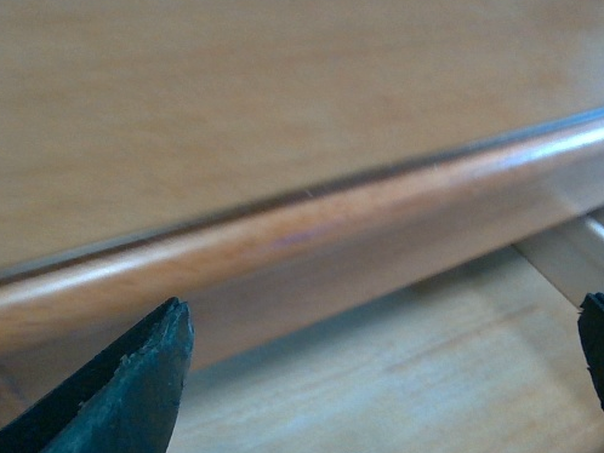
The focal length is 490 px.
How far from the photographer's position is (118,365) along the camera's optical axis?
7.8 centimetres

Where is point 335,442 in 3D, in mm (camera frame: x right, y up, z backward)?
(22, -143, -319)

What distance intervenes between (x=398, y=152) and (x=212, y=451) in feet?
0.744

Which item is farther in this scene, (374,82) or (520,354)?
(520,354)

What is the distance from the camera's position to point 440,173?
0.187m

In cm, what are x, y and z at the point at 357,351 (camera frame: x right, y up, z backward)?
(4.2, -9.5, -36.7)

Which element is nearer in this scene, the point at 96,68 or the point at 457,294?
the point at 96,68

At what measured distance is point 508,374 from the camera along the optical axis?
36.0 centimetres

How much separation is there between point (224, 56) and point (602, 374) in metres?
0.217

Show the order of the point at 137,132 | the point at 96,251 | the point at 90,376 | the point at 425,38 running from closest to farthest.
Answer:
the point at 90,376 < the point at 96,251 < the point at 137,132 < the point at 425,38

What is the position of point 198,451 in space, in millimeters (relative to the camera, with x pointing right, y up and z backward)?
(-64, -140, -307)

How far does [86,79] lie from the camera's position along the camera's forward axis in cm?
21.4

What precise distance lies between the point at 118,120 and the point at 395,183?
0.362 feet

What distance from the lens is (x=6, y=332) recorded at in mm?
132

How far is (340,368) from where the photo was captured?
356mm

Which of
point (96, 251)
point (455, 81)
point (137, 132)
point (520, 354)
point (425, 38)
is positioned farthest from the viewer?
point (520, 354)

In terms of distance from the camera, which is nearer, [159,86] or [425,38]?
[159,86]

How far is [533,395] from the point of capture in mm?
349

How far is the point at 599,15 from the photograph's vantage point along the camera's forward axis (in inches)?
13.10

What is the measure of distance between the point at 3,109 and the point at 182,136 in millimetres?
68

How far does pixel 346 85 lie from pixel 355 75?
0.013 metres

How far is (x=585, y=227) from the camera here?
344 mm
